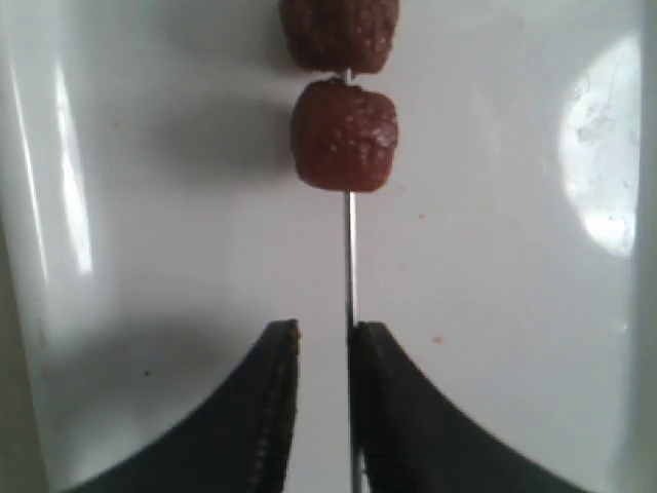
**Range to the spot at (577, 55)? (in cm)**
Looking through the camera, the spot at (577, 55) is about 15.2 centimetres away.

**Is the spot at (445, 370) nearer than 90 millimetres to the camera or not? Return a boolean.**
false

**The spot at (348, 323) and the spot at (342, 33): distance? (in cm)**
The direct distance between the spot at (348, 323) and the spot at (342, 33) works out to 7.4 centimetres.

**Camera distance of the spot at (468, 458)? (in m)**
The spot at (468, 458) is at a depth of 0.067 metres.

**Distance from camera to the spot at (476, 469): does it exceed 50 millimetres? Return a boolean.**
true

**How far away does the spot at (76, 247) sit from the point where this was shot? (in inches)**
The distance from the camera to the spot at (76, 247) is 4.8 inches.

